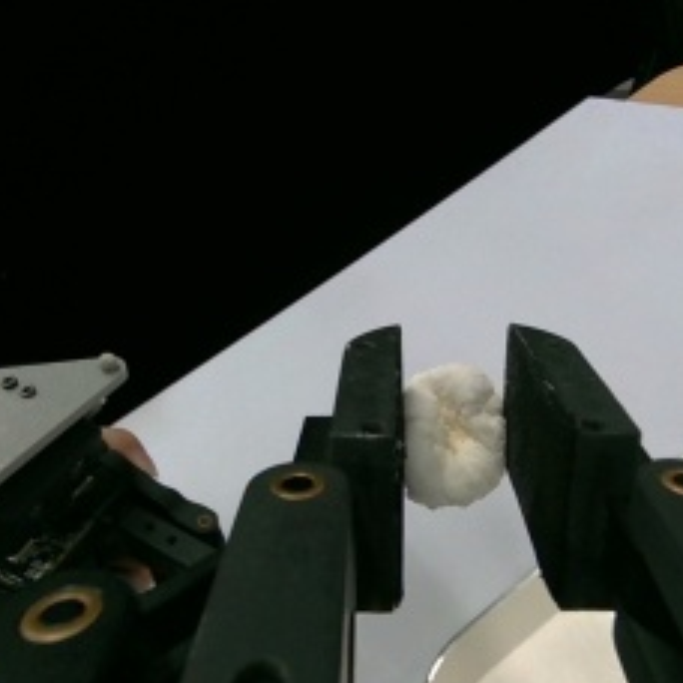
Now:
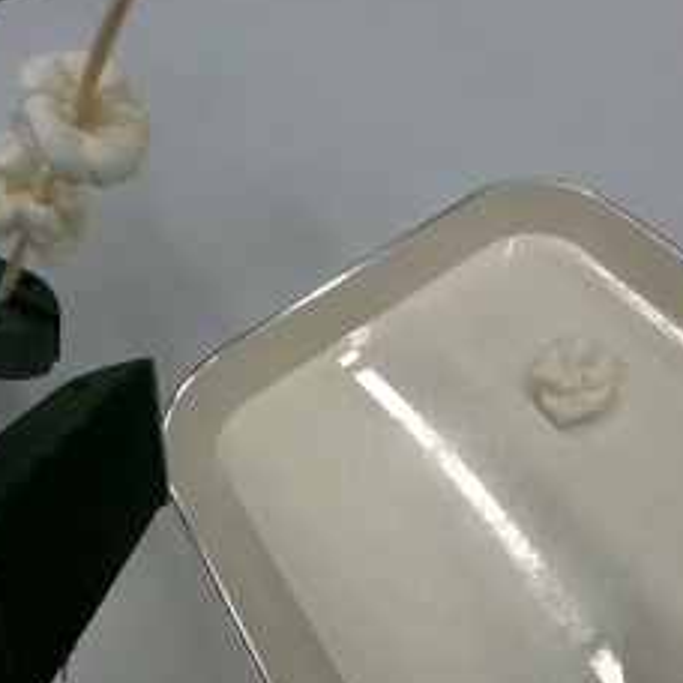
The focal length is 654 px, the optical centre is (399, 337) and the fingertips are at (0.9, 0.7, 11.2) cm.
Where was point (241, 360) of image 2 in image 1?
[471, 648]
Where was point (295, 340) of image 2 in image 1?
[510, 628]
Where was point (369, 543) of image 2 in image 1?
out of view
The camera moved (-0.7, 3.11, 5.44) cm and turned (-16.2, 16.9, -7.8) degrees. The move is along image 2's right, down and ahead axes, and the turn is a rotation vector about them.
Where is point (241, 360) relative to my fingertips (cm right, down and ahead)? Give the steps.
Same point in image 1: (471, 648)
Lens distortion: small
Corrected for the turn = (471, 648) rotated by (16.2, -16.9, 7.8) degrees = (250, 440)
Disparity in y = 440 − 360 = 80 px
Pixels from centre = 440 − 337 = 103 px
Depth = (focal length × move down − pixels from centre × move ahead) ÷ disparity = (654 × 3.11 − 103 × 5.44) ÷ 80 = (2033.94 − 560.32) ÷ 80 = 1473.62 ÷ 80 = 18.4 cm
Right of the camera = (x − centre x) × depth ÷ focal length = (241 − 399) × 18.4 ÷ 654 = -4.4 cm
Down from the camera = (y − centre y) × depth ÷ focal length = (360 − 337) × 18.4 ÷ 654 = 0.6 cm
From the fingertips = (right, down, depth) − fingertips = (-4.4, 0.6, 18.4) − (0.9, 0.7, 11.2) = (-5.3, -0.1, 7.2) cm
Between the fingers? no
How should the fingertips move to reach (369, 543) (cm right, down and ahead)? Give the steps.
Same point in image 1: out of view, so can't triangulate
Estimated depth ≈ 16.5 cm
Right of the camera = (x − centre x) × depth ÷ focal length = (369 − 399) × 16.5 ÷ 654 = -0.8 cm
Down from the camera = (y − centre y) × depth ÷ focal length = (543 − 337) × 16.5 ÷ 654 = 5.2 cm
From the fingertips = (right, down, depth) − fingertips = (-0.8, 5.2, 16.5) − (0.9, 0.7, 11.2) = (-1.7, 4.5, 5.3) cm
Between the fingers? no
